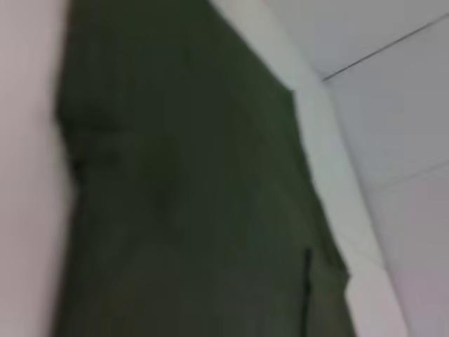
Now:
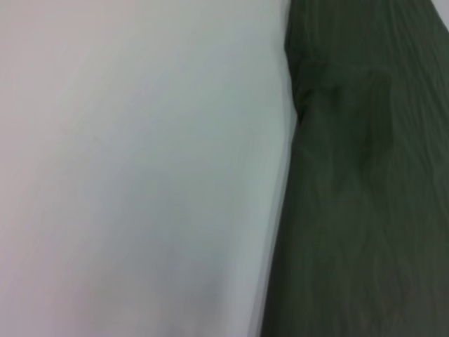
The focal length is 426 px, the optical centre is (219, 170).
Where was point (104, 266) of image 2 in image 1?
out of view
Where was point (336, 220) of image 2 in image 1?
[123, 290]
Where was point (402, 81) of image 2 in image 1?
[205, 121]
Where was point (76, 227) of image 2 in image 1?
out of view
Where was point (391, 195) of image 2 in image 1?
[196, 239]
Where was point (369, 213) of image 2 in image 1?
[167, 267]
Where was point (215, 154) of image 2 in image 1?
out of view
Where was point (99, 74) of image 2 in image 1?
out of view
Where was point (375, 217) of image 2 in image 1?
[176, 269]
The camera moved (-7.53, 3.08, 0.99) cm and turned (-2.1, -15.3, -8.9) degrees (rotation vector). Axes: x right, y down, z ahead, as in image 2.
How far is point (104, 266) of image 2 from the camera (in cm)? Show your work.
In image 1: out of view, so can't triangulate
Depth by eye ≈ 16.2 cm
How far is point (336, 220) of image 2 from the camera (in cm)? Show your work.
In image 1: (123, 290)
Lens distortion: small
With the camera's turn undone = (123, 290) rotated by (2.1, 15.3, 8.9) degrees = (223, 263)
Parallax in x = 223 - 336 = -113 px
Pixels from centre = 223 - 219 = 4 px
Depth = (focal length · move right - pixels from centre · move ahead) / parallax = (426 · (-7.53) - 4 · 0.99) / (-113) = (-3207.78 - 3.96) / (-113) = -3211.74 / (-113) = 28.4 cm
